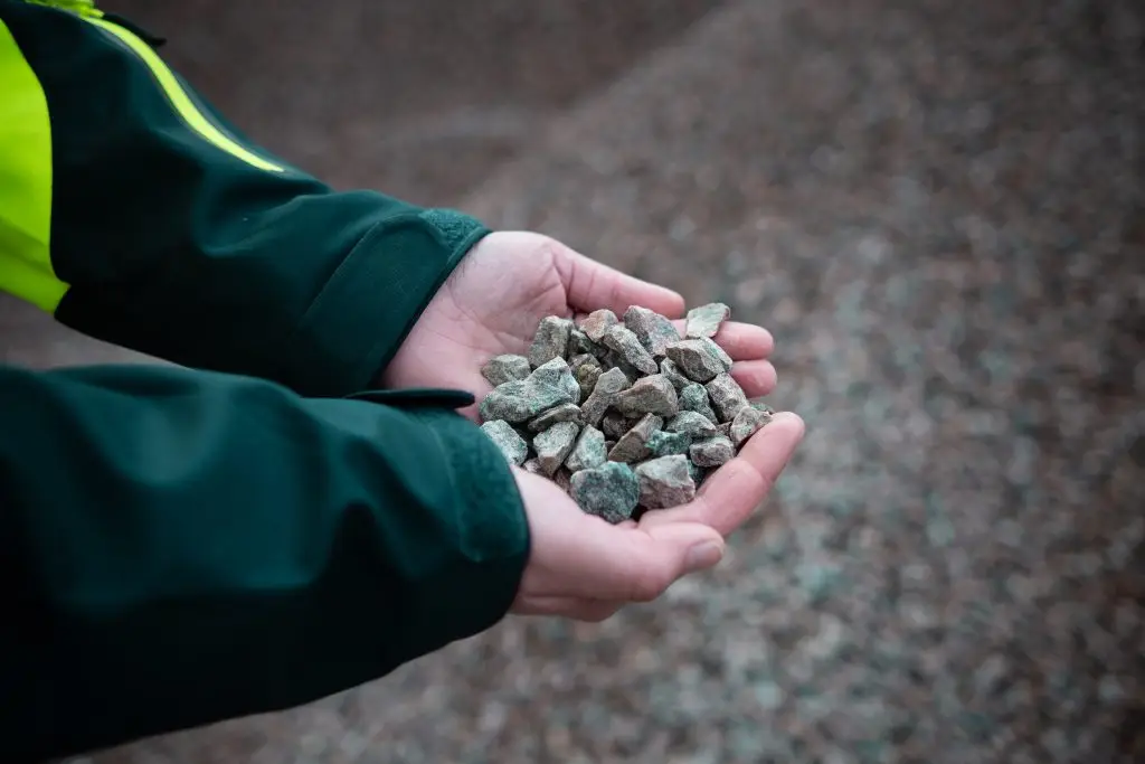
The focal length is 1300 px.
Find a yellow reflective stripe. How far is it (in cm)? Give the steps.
Location: (182, 96)
Opposite edges: (86, 16), (278, 172)
Size in the image = √((278 - 86)² + (172 - 16)²) = 247 px
Real size ≈ 12.2 cm
Distance from the camera = focal length · real size / size in the image = 1300 · 12.2 / 247 = 64.2 cm
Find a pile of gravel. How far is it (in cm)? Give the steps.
Location: (622, 408)
Opposite edges: (480, 411), (766, 406)
Size in the image = √((766 - 480)² + (411 - 406)²) = 286 px
Real size ≈ 14.2 cm
Distance from the camera = focal length · real size / size in the image = 1300 · 14.2 / 286 = 64.5 cm
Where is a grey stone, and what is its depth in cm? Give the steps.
Location: (521, 399)
Opposite edges: (478, 408), (568, 392)
Size in the image = √((568 - 478)² + (408 - 392)²) = 91 px
Real size ≈ 4.5 cm
Distance from the camera = focal length · real size / size in the image = 1300 · 4.5 / 91 = 64.3 cm
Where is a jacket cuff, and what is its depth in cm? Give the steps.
Location: (376, 300)
Opposite edges: (295, 387), (456, 210)
Size in the image = √((456 - 295)² + (387 - 210)²) = 239 px
Real size ≈ 11.5 cm
Distance from the camera = focal length · real size / size in the image = 1300 · 11.5 / 239 = 62.6 cm
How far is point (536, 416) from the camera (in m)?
0.64
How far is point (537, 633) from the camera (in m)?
0.89
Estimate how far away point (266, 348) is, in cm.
63.0
